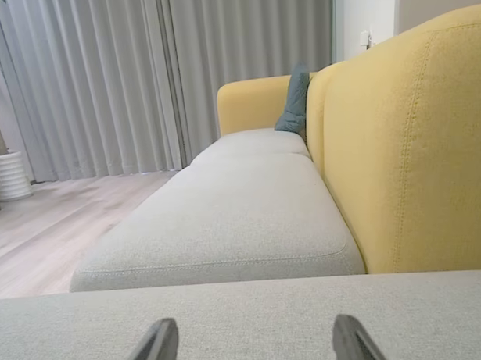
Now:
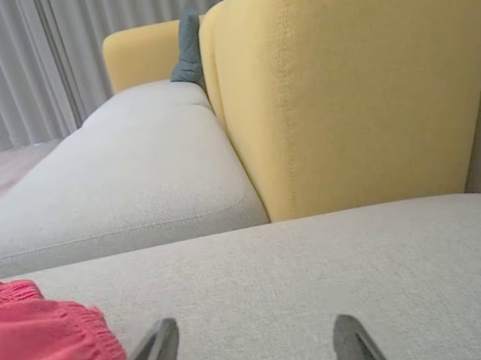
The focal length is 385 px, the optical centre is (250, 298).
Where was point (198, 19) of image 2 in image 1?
[308, 77]
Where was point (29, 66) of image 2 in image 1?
[149, 106]
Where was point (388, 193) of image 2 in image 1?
out of view
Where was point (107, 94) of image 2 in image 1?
[213, 135]
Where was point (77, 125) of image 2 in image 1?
[183, 160]
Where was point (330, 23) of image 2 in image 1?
[461, 98]
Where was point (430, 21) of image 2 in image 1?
out of view
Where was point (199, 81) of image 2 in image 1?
[301, 132]
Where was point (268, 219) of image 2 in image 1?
[366, 269]
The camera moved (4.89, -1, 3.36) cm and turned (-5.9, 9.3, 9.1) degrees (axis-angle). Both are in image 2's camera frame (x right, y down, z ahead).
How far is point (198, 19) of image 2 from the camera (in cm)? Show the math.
Match in image 1: (308, 77)
Lens distortion: too large to triangulate
Depth by eye ≈ 202.9 cm
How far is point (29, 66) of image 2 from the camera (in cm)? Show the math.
Match in image 1: (149, 106)
Lens distortion: too large to triangulate
Depth by eye ≈ 312.7 cm
